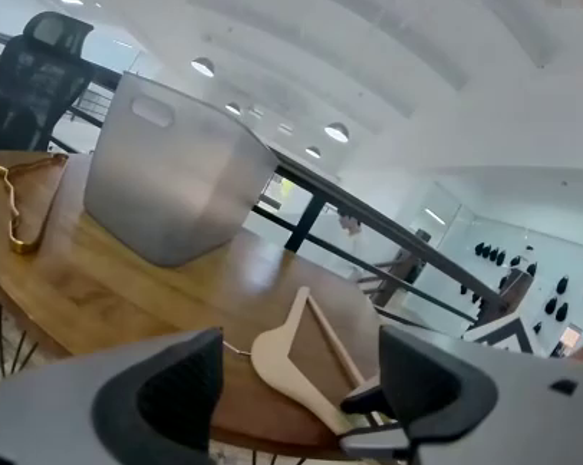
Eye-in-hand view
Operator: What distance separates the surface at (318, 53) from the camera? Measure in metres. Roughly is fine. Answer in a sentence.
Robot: The camera's distance to the surface at (318, 53) comes out to 3.4 m.
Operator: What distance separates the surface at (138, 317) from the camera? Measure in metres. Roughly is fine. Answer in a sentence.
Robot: The camera's distance to the surface at (138, 317) comes out to 0.2 m.
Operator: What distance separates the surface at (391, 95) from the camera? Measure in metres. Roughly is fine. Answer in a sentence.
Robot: The camera's distance to the surface at (391, 95) comes out to 3.7 m.
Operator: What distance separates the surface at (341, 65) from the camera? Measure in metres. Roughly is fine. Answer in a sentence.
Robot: The camera's distance to the surface at (341, 65) comes out to 3.6 m.
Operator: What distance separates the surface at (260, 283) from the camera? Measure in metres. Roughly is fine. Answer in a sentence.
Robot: The camera's distance to the surface at (260, 283) comes out to 0.4 m.
